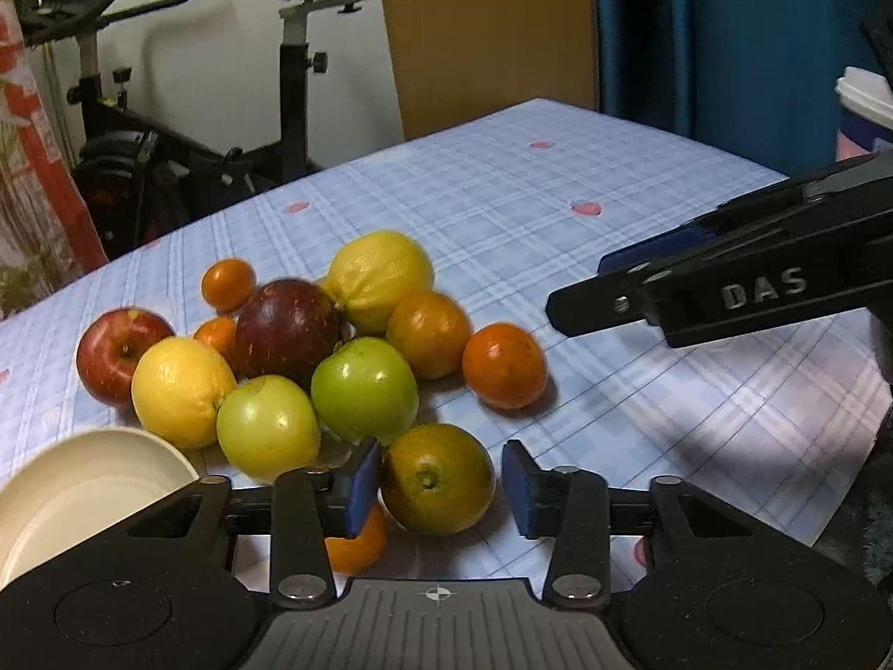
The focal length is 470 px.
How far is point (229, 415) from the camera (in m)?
0.18
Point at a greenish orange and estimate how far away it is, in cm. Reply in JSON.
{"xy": [439, 479], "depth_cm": 13.6}
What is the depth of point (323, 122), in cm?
123.8
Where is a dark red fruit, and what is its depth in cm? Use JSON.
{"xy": [289, 326], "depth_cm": 21.1}
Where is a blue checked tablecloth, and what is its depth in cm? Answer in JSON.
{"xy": [573, 217], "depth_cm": 34.9}
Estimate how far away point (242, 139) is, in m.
1.24
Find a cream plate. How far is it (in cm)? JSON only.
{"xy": [74, 492], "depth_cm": 19.0}
